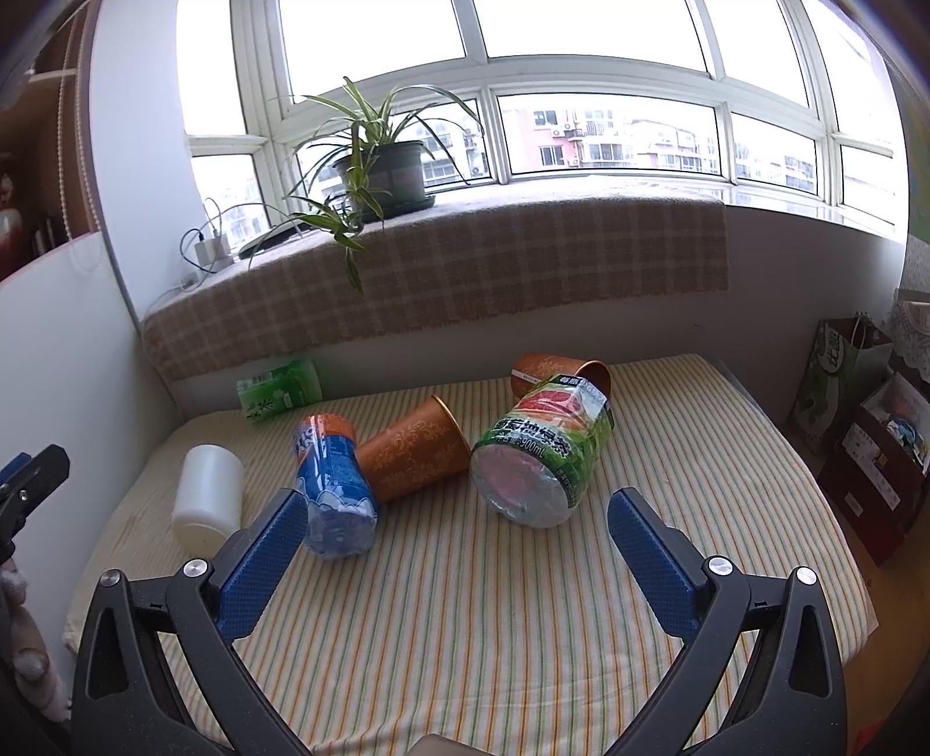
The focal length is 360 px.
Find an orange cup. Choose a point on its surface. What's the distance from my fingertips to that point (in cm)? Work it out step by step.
Where the fingertips would meet: at (461, 486), depth ≈ 12.9 cm
Orange cup: at (413, 448), depth ≈ 27.6 cm
Ahead = object depth − fingertip depth = 27.6 − 12.9 = 14.7 cm
Right of the fingertips ≈ -3.6 cm
Down from the fingertips ≈ 1.1 cm
Distance = √(ahead² + right² + down²) = √(14.7² + (-3.6)² + 1.1²) = 15.2 cm
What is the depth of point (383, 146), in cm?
42.7
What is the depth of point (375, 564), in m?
0.248
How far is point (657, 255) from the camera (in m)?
0.377
